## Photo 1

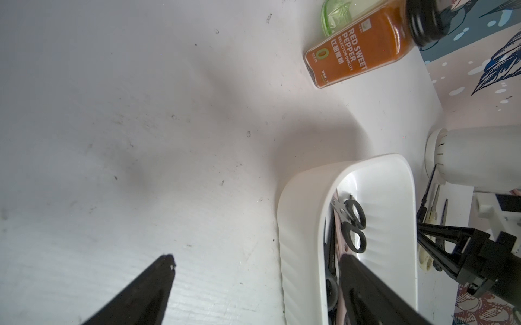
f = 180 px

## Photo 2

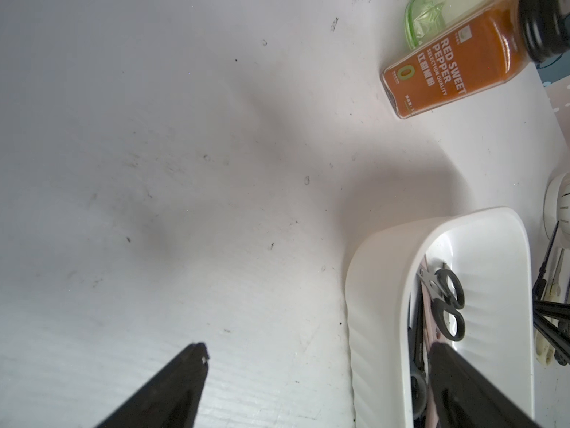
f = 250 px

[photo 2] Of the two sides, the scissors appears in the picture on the right.
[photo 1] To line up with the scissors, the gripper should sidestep right.
